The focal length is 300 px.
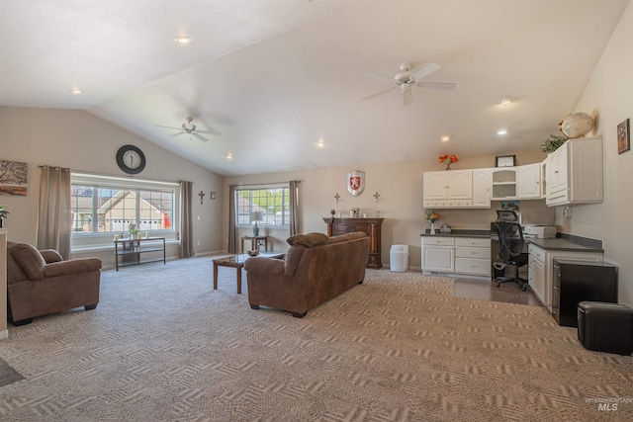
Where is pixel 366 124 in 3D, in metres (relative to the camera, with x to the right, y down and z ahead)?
(0.93, -1.62, 5.63)

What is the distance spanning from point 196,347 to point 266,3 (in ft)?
10.8

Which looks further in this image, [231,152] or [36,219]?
[231,152]

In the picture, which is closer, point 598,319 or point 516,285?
point 598,319

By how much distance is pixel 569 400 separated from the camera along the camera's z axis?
2.01 meters

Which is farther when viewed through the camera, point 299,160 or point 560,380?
point 299,160

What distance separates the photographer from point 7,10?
2.69 m

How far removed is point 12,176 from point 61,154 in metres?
0.90

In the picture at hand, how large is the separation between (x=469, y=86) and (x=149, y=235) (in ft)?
25.7

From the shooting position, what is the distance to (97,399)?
202cm

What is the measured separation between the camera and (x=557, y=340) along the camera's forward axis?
299cm

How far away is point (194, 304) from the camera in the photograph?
415 centimetres

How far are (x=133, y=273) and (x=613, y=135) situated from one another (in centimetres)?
797

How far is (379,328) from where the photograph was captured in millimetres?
3311

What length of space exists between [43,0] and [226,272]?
4880 millimetres

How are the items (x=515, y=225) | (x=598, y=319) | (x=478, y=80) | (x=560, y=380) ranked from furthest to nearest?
(x=515, y=225)
(x=478, y=80)
(x=598, y=319)
(x=560, y=380)

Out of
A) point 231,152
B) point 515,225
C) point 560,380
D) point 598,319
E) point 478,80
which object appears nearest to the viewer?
point 560,380

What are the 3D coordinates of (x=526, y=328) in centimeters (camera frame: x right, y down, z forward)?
(230, 129, 332)

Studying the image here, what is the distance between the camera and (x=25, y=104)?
18.0 feet

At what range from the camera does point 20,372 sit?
238 cm

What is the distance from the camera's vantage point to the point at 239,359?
259 centimetres

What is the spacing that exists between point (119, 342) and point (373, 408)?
250cm

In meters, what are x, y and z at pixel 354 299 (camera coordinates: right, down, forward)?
(0.55, 1.29, 4.41)
